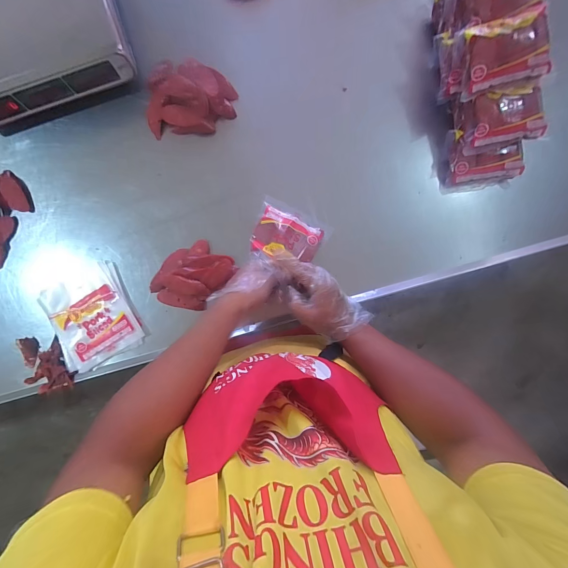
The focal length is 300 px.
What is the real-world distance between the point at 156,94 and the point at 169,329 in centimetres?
48.1

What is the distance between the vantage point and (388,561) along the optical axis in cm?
19.1

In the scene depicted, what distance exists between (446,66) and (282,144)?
339 millimetres

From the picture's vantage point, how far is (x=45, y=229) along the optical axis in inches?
25.14

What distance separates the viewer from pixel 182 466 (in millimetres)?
286

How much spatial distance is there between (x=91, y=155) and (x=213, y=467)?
0.670 metres

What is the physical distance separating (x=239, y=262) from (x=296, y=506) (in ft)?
1.728

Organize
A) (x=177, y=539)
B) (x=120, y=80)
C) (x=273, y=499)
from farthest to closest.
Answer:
(x=120, y=80)
(x=273, y=499)
(x=177, y=539)

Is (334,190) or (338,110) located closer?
(338,110)

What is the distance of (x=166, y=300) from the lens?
0.616 metres

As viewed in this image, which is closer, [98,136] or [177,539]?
[177,539]

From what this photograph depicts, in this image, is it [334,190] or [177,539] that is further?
[334,190]

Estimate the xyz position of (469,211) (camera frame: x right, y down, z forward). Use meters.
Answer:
(0.374, -0.146, 0.624)

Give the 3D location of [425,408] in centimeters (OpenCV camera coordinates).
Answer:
(20.0, 17.6, 43.5)

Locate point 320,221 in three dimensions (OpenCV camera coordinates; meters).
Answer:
(0.089, -0.151, 0.743)

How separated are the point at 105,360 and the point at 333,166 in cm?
64.8

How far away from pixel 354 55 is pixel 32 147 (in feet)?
2.298

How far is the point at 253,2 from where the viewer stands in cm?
62.7

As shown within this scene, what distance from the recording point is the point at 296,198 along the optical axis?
727 millimetres

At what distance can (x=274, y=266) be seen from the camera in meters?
0.558

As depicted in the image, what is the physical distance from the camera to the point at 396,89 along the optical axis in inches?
24.10

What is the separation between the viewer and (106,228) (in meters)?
0.635

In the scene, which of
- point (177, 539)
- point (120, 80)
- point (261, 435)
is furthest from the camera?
point (120, 80)
